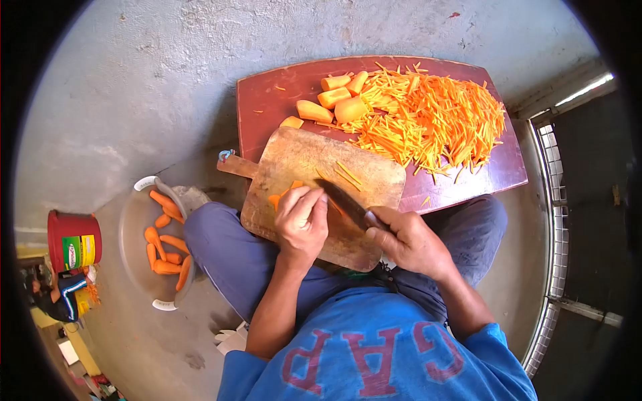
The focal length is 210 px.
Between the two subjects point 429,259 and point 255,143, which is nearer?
point 429,259

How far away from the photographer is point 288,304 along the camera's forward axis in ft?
1.099

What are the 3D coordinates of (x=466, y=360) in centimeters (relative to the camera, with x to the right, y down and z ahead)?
(18.2, 19.8, 16.7)

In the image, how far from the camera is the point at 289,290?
0.333 m

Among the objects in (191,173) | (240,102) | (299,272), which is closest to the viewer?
(299,272)

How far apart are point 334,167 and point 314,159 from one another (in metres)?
0.044

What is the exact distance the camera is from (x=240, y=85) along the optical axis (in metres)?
0.428

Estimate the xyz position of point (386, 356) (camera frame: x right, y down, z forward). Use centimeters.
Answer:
(7.8, 19.8, 21.6)

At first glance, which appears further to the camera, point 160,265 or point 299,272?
point 160,265

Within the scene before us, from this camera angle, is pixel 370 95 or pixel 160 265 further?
pixel 160 265

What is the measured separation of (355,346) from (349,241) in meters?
0.201

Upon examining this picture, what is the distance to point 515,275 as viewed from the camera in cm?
83.5

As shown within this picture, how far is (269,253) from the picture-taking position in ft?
1.262

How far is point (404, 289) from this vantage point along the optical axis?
413 millimetres

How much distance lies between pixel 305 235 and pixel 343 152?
19.5 cm

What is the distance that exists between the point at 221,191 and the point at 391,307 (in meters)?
0.783

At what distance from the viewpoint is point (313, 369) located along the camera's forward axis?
0.206 metres

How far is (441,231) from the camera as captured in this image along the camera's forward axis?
44.9cm

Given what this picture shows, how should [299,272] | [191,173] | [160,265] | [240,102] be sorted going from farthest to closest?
1. [191,173]
2. [160,265]
3. [240,102]
4. [299,272]

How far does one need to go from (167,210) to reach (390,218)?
64.2 centimetres

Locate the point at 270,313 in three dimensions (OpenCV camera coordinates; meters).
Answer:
(-0.103, 0.182, 0.320)

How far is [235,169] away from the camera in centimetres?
39.4

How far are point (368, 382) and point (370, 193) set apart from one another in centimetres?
32.7
